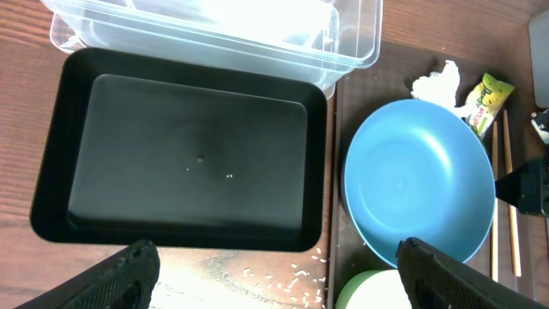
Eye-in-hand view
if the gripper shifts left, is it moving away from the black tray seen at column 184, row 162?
no
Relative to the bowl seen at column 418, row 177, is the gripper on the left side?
yes
